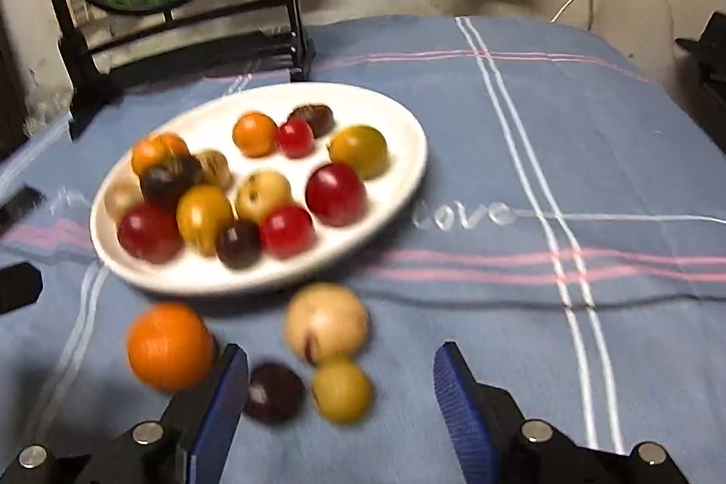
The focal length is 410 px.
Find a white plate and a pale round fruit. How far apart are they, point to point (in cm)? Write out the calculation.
White plate: at (220, 114), depth ≈ 37.1 cm
Pale round fruit: at (328, 323), depth ≈ 18.6 cm
Difference in the image plane ≈ 19.8 cm
Depth difference = 37.1 - 18.6 = 18.5 cm
Straight-line distance = √(difference in the image plane² + depth difference²) = √(19.8² + 18.5²) = 27.1 cm
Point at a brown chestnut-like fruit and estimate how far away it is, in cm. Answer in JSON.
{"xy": [275, 389], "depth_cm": 17.1}
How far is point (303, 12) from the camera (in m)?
1.014
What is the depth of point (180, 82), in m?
0.533
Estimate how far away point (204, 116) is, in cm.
36.7
